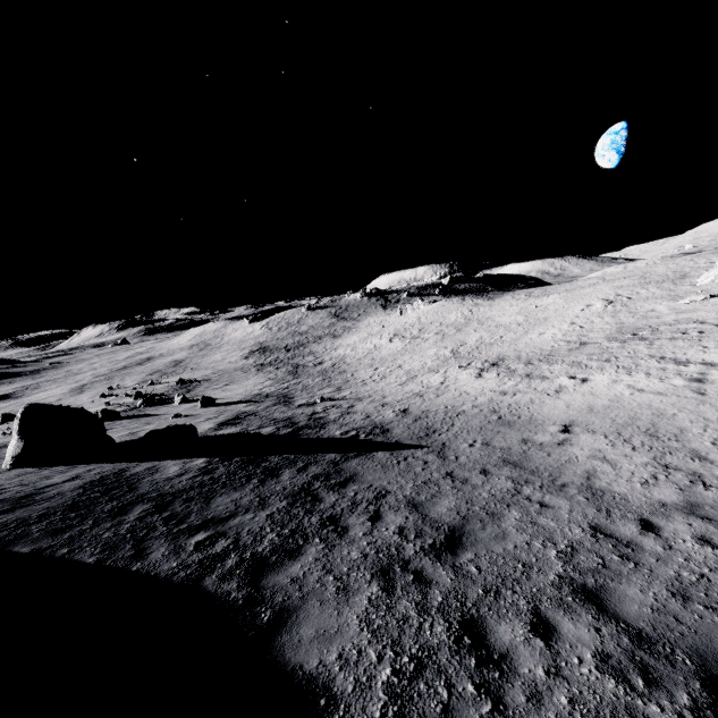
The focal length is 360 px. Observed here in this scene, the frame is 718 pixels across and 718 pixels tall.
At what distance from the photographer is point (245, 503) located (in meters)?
9.87

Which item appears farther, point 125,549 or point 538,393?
point 538,393

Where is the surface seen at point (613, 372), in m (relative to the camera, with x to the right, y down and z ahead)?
(13.95, 0.77, 19.94)

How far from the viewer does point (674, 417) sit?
13024 millimetres

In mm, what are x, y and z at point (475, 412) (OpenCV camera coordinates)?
(5749, 2645, 17843)

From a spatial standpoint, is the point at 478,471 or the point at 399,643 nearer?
the point at 399,643

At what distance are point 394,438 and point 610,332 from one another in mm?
24400

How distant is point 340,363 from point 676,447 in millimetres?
43029

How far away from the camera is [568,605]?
5.74 meters

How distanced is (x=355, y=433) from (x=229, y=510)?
754 centimetres

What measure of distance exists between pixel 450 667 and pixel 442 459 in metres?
7.75

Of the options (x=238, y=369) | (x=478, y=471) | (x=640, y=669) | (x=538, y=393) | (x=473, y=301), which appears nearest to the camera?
(x=640, y=669)

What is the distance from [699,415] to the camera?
1273cm

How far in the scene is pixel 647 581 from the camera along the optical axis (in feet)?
20.2

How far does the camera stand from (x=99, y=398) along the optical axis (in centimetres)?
5493

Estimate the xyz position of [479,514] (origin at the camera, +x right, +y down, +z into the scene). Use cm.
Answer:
(288, 373, 867)

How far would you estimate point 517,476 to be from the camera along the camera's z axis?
34.6 feet

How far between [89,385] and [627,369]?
3443 inches

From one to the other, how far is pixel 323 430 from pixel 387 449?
4473 mm

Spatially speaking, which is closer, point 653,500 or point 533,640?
point 533,640

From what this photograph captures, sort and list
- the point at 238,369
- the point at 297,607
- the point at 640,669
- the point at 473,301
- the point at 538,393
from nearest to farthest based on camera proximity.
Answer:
1. the point at 640,669
2. the point at 297,607
3. the point at 538,393
4. the point at 238,369
5. the point at 473,301

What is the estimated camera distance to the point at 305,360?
6064 cm

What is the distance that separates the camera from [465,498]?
952 cm
